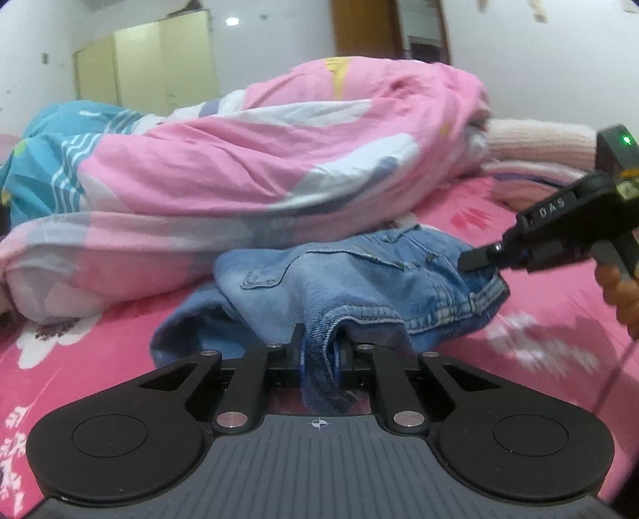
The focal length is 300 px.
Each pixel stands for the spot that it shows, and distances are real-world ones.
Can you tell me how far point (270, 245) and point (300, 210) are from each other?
0.224 feet

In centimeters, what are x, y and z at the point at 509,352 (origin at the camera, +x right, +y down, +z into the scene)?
(18.9, 8.9, 24.6)

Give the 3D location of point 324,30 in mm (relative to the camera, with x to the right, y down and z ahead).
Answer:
(36, -2100, 2097)

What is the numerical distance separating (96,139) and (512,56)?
6.618 ft

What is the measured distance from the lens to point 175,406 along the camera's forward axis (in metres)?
0.063

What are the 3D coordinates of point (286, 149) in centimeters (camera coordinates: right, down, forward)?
(-5.5, -18.8, 46.8)

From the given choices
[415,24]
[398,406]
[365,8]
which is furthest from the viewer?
[415,24]

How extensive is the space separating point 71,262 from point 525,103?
2036mm

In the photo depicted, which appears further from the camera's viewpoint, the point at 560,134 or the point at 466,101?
the point at 466,101

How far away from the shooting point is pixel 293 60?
218.0 centimetres

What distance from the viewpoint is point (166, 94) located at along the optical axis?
167.7 centimetres

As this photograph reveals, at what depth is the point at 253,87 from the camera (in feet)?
1.630

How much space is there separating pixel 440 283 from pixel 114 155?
45.9cm

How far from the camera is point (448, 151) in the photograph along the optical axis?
644 mm

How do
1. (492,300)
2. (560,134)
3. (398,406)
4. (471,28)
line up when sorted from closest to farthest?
(398,406) < (492,300) < (560,134) < (471,28)

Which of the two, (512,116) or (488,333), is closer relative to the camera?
(488,333)

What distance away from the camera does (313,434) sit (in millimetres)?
59

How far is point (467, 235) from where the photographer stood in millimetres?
494

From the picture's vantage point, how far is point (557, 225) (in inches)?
6.57

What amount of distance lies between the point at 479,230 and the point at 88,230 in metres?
0.660

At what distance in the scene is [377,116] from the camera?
551 mm

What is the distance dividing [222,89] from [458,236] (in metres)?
2.390

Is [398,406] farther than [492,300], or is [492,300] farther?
[492,300]
